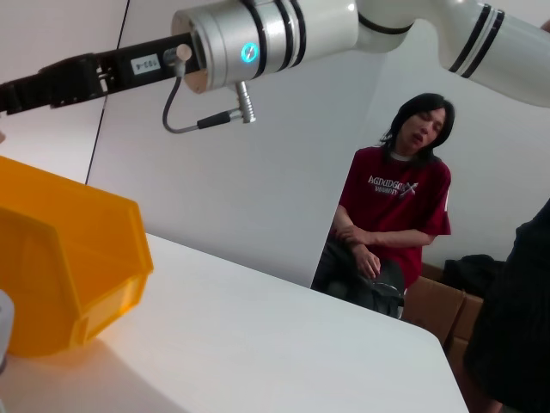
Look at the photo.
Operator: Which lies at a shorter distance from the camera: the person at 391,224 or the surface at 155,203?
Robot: The surface at 155,203
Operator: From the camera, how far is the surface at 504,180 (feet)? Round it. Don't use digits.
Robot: Nine feet
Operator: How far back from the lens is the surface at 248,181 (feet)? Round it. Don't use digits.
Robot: Three feet
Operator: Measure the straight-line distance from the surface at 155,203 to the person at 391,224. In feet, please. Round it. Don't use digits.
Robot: Five feet
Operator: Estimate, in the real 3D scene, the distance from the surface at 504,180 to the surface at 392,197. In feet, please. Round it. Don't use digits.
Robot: Three feet
